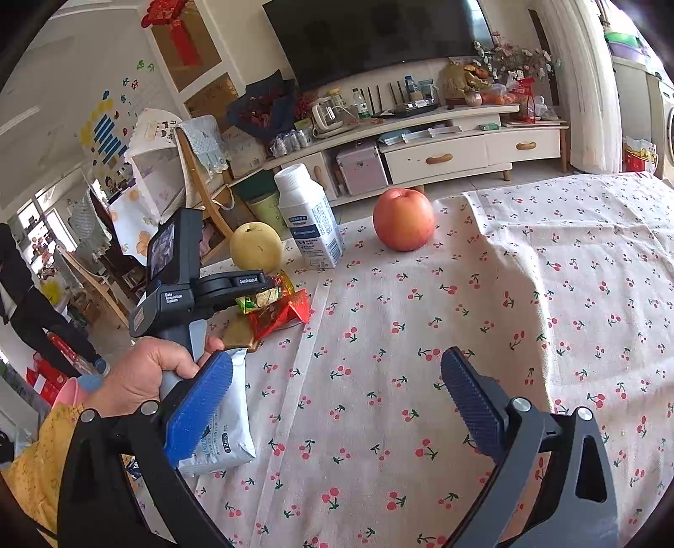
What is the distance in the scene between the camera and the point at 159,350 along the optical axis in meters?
0.16

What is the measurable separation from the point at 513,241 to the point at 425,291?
11.5 cm

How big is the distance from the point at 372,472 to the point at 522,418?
13.2 centimetres

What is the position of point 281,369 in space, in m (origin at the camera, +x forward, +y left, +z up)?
(0.242, 0.057, -0.089)

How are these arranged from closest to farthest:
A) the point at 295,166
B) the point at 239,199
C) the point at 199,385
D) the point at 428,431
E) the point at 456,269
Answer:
the point at 199,385 < the point at 428,431 < the point at 456,269 < the point at 295,166 < the point at 239,199

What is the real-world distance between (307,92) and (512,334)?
5.236 ft

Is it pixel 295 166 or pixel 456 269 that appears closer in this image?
pixel 456 269

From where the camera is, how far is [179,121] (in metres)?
1.02

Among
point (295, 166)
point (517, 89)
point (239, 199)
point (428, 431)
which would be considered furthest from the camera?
point (239, 199)

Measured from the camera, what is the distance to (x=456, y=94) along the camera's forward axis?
1058mm

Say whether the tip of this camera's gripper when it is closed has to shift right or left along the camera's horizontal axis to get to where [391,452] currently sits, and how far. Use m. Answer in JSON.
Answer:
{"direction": "right", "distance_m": 0.036}

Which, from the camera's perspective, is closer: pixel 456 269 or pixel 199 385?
pixel 199 385

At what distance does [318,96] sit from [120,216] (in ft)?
4.32

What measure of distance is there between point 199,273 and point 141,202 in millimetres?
1353

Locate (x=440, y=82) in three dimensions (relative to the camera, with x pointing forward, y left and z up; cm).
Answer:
(109.5, -59.0, 113.8)

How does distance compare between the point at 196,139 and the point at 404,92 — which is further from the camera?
the point at 404,92

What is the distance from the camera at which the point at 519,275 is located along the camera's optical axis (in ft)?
0.62

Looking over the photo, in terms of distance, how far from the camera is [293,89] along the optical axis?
115.2 centimetres

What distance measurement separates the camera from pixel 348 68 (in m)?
1.10

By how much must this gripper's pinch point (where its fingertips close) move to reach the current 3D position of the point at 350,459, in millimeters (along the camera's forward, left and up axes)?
(27, -7, -94)

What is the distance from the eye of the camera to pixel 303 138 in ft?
3.93

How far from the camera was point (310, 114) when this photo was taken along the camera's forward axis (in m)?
1.26

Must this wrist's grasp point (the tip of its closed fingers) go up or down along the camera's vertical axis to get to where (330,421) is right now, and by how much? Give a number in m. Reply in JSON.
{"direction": "down", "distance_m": 0.077}

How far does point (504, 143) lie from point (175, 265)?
1487 mm

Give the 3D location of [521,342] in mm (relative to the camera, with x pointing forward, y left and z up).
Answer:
(163, -144, -49)

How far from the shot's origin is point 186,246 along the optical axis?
202 mm

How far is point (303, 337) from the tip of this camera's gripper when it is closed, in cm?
14.3
